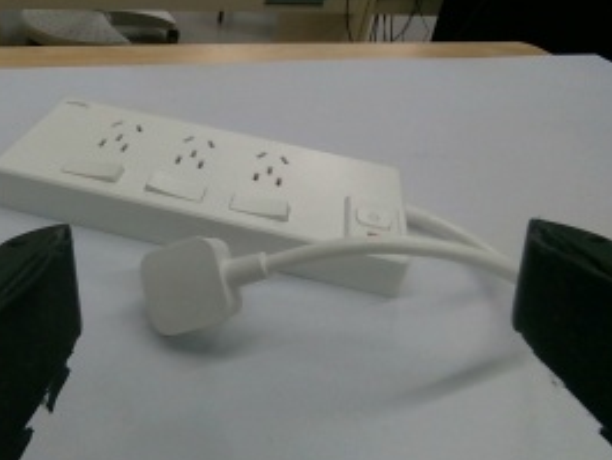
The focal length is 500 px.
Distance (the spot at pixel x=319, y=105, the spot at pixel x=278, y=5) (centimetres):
128.1
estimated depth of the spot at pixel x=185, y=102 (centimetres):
37.3
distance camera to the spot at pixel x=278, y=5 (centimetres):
154.6
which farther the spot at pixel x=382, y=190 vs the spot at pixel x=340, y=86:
spot at pixel x=340, y=86
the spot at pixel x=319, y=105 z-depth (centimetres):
41.7
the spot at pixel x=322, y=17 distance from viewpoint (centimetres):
180.6
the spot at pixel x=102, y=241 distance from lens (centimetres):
24.5
